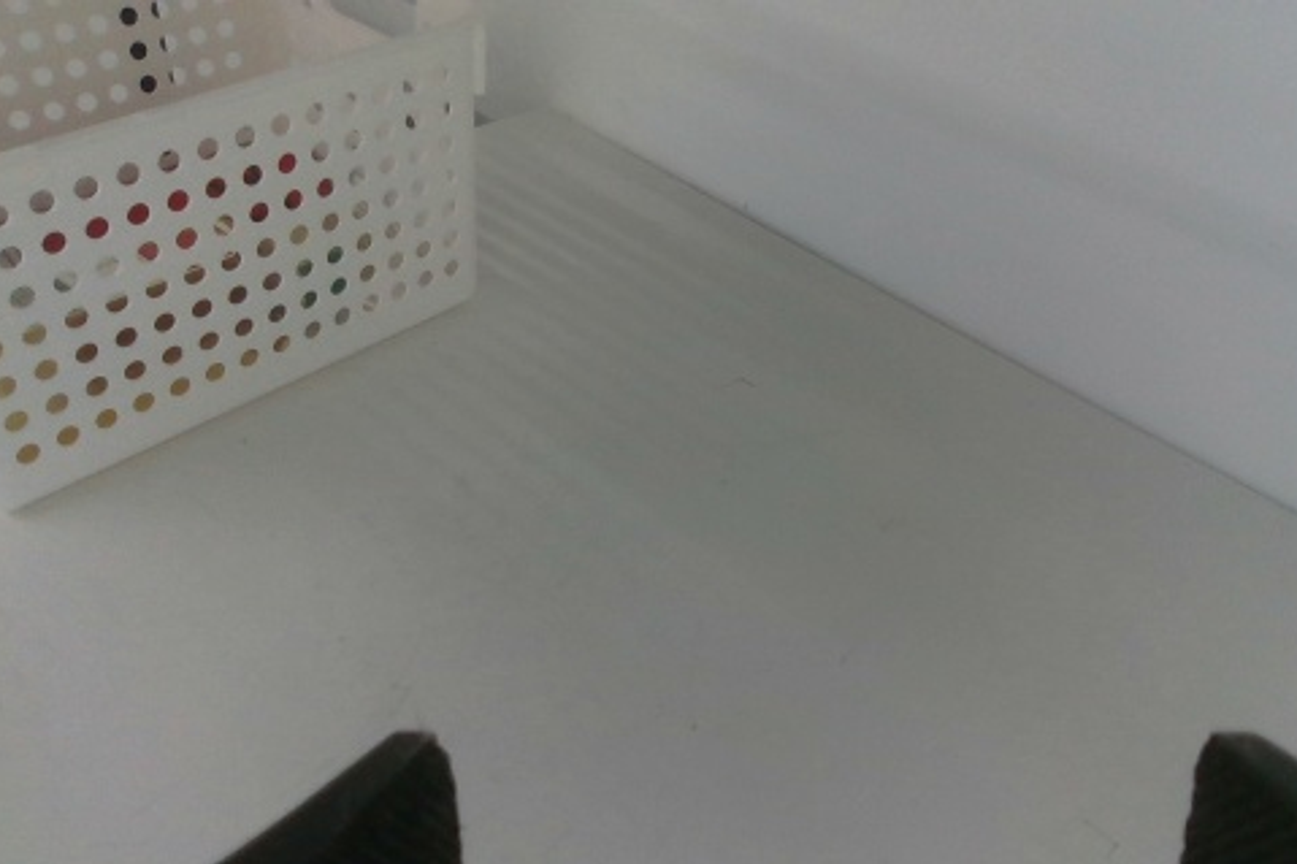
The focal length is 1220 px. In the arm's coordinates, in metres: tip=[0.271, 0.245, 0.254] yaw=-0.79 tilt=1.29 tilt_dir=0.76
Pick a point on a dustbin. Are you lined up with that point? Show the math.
Dustbin: at (199, 258)
Spot straight below the gripper: below the image
Error right in the image ≈ -0.214 m
Error up in the image ≈ 0.355 m
Image right, in the arm's axes = (cos(yaw), sin(yaw)) = (cos(-0.79), sin(-0.79)) = (0.704, -0.710)
Image up, in the arm's axes = (-sin(yaw), cos(yaw)) = (0.710, 0.704)
Move = error right × image right + error up × image up = -0.214 × (0.704, -0.710) + 0.355 × (0.710, 0.704) = (0.101, 0.402) m
Goal = tip + move = (0.271, 0.245) + (0.101, 0.402) = (0.372, 0.647) m
Distance to move = √(0.101² + 0.402²) = 0.414 m
Lined up (within 0.02 m)? 0.414 ≥ 0.02, so no
